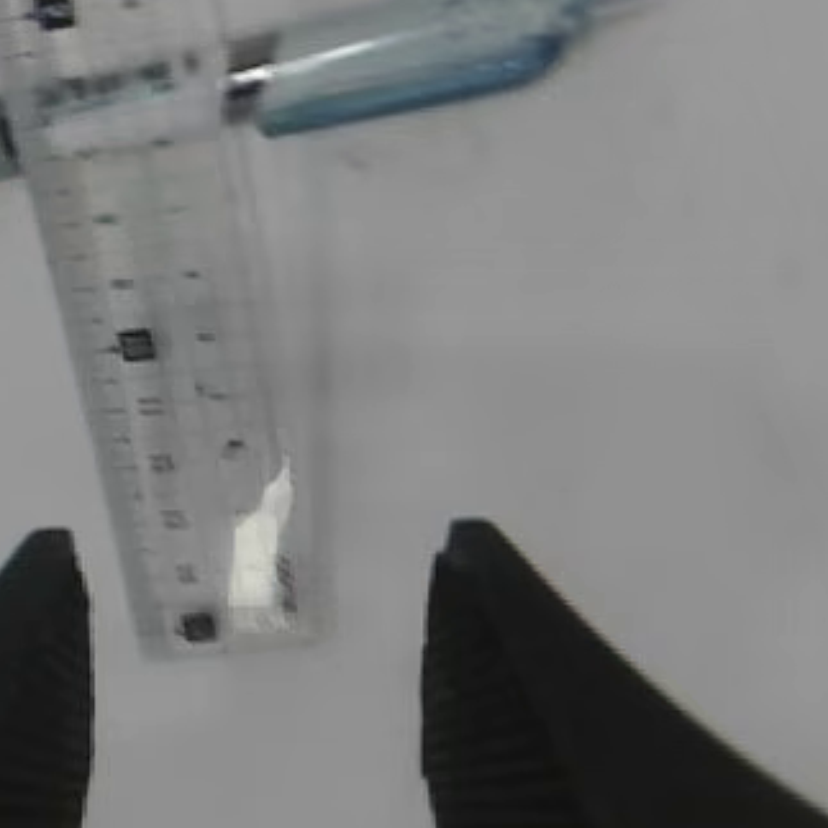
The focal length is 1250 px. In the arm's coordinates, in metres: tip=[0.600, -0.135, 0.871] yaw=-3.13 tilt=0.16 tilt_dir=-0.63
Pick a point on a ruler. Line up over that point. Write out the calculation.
Ruler: pixel (124, 193)
Where the gripper would land: (305, 300)
Error right in the picture ≈ -0.028 m
Error up in the picture ≈ 0.017 m
Picture right, in the arm's axes = (cos(yaw), sin(yaw)) = (cos(-3.13), sin(-3.13)) = (-1.000, -0.012)
Picture up, in the arm's axes = (-sin(yaw), cos(yaw)) = (0.012, -1.000)
Move = error right * picture right + error up * picture up = -0.028 * (-1.000, -0.012) + 0.017 * (0.012, -1.000) = (0.028, -0.017) m
Goal = tip + move = (0.600, -0.135) + (0.028, -0.017) = (0.628, -0.152) m
Distance to move = sqrt(0.028^2 + (-0.017)^2) = 0.033 m
Lined up to begin with (within 0.02 m)? 0.033 >= 0.02, so no
